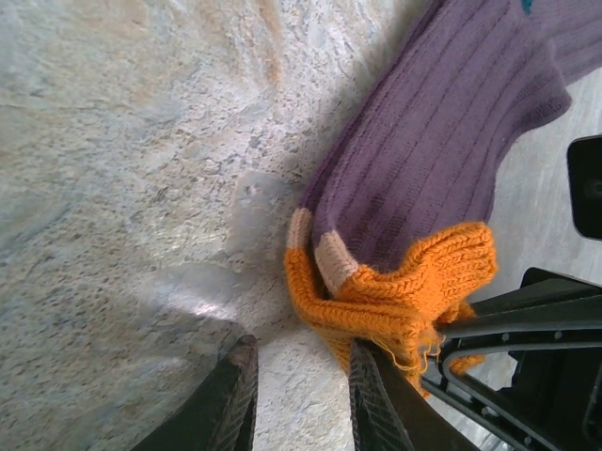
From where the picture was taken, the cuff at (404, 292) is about 0.084 metres away.
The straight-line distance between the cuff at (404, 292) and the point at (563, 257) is 0.259 metres.
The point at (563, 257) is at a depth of 0.275 metres.
